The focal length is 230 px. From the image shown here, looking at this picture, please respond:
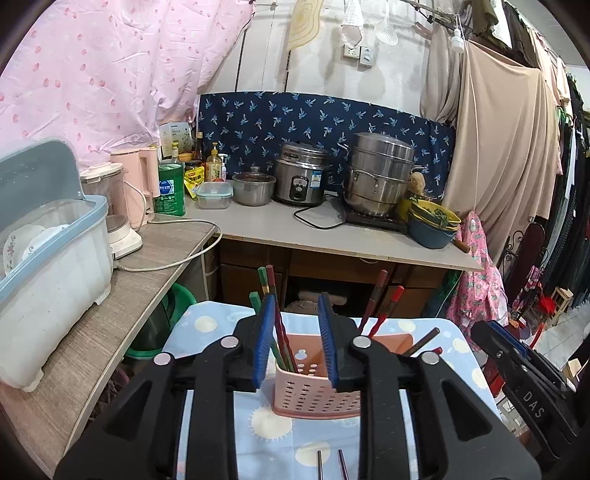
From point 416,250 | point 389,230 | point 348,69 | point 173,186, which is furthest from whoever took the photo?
point 348,69

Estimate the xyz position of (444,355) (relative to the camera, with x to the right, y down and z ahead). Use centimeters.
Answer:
(33.4, 26.0, 38.1)

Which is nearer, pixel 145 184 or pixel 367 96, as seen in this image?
pixel 145 184

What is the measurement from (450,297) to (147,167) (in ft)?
4.337

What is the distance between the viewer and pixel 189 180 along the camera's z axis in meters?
0.918

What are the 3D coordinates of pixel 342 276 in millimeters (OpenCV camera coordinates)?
(182, 144, 865)

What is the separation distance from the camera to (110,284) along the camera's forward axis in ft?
1.167

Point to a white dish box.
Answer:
(48, 259)

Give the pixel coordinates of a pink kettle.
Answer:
[138,185]

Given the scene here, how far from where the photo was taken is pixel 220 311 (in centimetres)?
46.4

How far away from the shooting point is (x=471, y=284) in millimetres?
801

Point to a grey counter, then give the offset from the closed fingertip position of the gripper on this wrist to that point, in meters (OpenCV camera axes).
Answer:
(332, 233), offset (0.131, -0.057, 0.672)

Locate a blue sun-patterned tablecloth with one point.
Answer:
[273,439]

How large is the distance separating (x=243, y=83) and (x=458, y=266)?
140.5 centimetres

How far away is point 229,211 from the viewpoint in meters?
0.853

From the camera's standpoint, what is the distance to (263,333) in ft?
0.289

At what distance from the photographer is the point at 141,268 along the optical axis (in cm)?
43.0

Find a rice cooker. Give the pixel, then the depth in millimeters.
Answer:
[301,174], 910 millimeters

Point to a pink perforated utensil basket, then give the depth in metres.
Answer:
[313, 393], 0.232 metres

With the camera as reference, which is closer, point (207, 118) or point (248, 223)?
point (248, 223)

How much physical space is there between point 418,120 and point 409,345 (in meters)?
1.189

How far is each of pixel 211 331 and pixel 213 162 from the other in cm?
84.6

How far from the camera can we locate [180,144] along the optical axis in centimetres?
96.8
